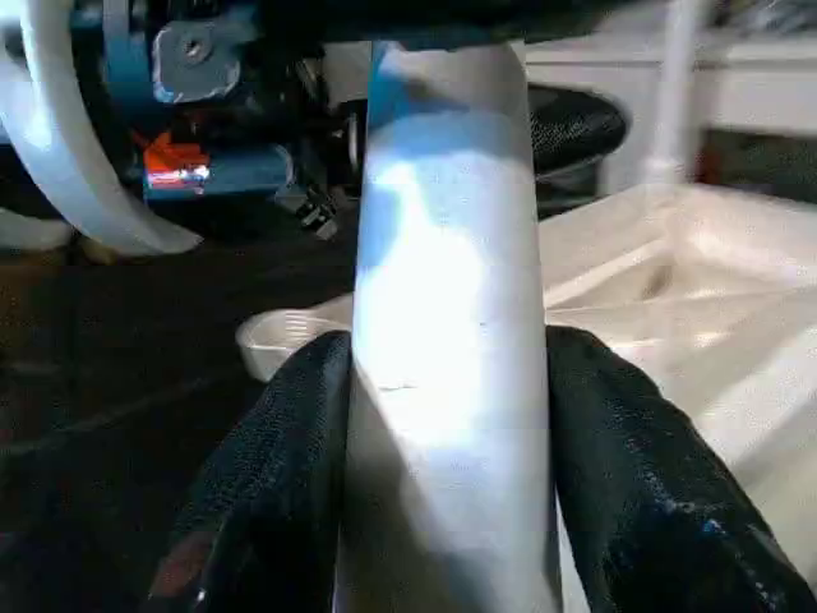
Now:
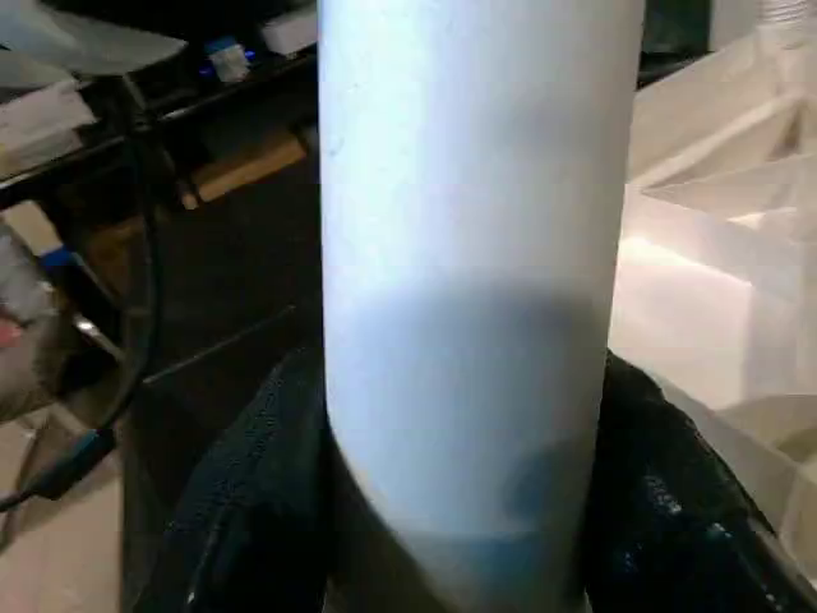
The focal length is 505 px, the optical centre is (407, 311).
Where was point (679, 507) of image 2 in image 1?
on the gripper
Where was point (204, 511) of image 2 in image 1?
on the gripper
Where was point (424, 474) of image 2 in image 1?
out of view
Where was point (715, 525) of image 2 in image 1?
on the gripper
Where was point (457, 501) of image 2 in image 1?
out of view
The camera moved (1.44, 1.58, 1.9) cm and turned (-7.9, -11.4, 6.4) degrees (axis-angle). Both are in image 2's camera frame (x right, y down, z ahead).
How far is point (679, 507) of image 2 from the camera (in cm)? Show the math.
Same point in image 1: it moves with the camera, so can't triangulate
Depth by eye: about 6.1 cm
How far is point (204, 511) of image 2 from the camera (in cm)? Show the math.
Same point in image 1: it moves with the camera, so can't triangulate
Depth by eye: about 6.0 cm
